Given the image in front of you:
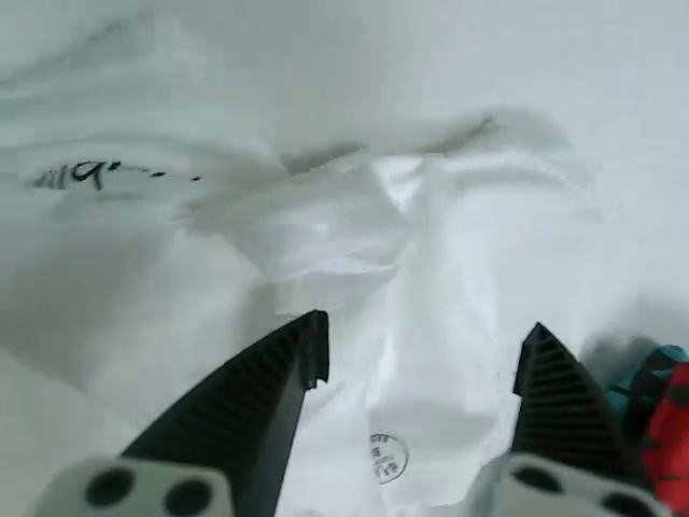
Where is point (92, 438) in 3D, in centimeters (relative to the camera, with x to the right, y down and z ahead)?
(-11.6, 7.9, 21.4)

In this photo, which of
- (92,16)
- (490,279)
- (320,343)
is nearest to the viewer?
(320,343)

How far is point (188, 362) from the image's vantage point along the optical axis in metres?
0.208

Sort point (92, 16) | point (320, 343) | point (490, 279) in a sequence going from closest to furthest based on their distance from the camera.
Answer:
point (320, 343)
point (92, 16)
point (490, 279)

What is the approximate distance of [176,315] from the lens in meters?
0.204

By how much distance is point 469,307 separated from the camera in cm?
21.5

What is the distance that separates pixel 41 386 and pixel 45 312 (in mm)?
34

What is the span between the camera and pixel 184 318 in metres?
0.204

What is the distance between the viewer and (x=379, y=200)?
19.7cm

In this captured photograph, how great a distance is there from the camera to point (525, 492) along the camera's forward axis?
0.073 metres

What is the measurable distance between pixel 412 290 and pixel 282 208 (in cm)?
6.6

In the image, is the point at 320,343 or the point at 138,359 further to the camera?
the point at 138,359

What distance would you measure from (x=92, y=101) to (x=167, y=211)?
0.048m

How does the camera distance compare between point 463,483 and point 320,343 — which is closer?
point 320,343

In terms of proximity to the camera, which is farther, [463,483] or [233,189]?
[463,483]

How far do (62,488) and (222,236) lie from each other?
0.435 feet

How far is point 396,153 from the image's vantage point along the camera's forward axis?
0.198 metres

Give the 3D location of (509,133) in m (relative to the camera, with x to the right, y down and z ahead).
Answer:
(0.064, -0.052, 0.200)

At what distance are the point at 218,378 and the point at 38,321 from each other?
138mm

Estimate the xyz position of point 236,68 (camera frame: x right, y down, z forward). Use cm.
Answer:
(-4.5, -7.3, 18.6)

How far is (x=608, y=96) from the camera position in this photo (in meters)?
0.201

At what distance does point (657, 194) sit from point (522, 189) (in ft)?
0.198

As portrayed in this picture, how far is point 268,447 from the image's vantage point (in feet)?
0.303
